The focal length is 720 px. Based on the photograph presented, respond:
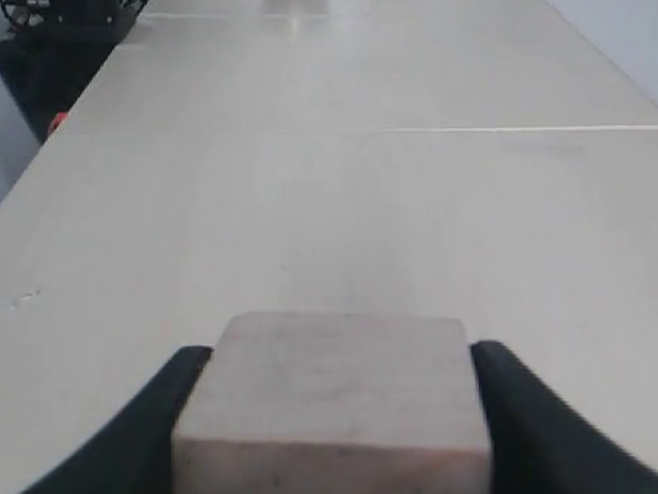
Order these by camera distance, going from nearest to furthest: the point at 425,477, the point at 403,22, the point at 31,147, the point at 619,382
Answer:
the point at 425,477, the point at 619,382, the point at 403,22, the point at 31,147

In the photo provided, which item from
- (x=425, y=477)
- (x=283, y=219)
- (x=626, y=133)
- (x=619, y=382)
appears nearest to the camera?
(x=425, y=477)

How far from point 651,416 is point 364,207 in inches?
11.95

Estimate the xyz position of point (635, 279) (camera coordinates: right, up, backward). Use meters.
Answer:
(0.247, -0.025, -0.584)

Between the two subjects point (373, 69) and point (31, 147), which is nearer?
point (373, 69)

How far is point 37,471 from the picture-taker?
433 mm

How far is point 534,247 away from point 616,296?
81mm

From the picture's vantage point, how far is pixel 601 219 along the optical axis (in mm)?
656

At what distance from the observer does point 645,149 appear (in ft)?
2.52

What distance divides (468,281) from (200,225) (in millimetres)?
243

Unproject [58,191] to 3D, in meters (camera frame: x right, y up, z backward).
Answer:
(-0.263, 0.054, -0.700)

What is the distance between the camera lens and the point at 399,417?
9.3 centimetres

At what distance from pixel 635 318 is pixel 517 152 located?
0.27 metres

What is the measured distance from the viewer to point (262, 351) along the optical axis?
0.11 meters

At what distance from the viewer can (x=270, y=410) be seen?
0.10 metres

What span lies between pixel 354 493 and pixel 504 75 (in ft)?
3.04

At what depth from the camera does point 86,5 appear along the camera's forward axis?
1066mm

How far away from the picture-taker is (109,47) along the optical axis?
3.620 feet

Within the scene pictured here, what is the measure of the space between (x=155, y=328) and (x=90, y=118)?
1.319 ft

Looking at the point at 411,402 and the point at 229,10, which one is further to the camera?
the point at 229,10

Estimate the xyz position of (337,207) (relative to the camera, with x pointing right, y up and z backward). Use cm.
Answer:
(0.8, 3.7, -67.3)

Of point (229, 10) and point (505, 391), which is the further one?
point (229, 10)

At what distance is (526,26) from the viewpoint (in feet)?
3.67
